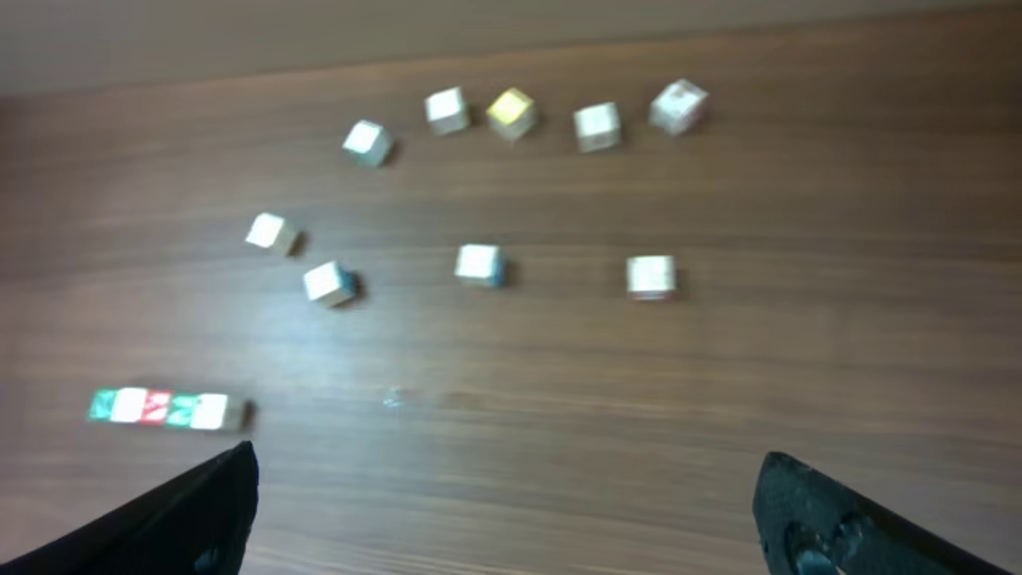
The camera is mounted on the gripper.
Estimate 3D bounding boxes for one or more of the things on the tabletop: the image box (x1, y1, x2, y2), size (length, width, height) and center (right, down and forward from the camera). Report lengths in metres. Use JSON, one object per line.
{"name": "white cube", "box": [628, 256, 675, 300], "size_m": [0.036, 0.032, 0.030], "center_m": [0.119, -0.006, 0.447]}
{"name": "white cube", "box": [455, 244, 505, 288], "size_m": [0.038, 0.033, 0.032], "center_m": [-0.027, -0.017, 0.477]}
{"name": "white cube", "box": [650, 80, 707, 136], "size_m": [0.047, 0.037, 0.030], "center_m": [0.161, -0.170, 0.491]}
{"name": "white cube", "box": [575, 102, 621, 153], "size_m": [0.045, 0.042, 0.030], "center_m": [0.084, -0.157, 0.501]}
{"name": "white cube", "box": [303, 262, 358, 307], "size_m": [0.042, 0.034, 0.031], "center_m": [-0.172, -0.001, 0.499]}
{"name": "white cube", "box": [487, 88, 538, 141], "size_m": [0.041, 0.034, 0.031], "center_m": [0.002, -0.169, 0.519]}
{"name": "white cube", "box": [246, 212, 299, 256], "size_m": [0.038, 0.034, 0.031], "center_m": [-0.242, -0.052, 0.529]}
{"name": "white cube", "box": [425, 88, 469, 136], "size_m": [0.041, 0.033, 0.030], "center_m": [-0.063, -0.179, 0.535]}
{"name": "white cube", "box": [343, 120, 393, 168], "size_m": [0.039, 0.034, 0.030], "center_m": [-0.148, -0.147, 0.541]}

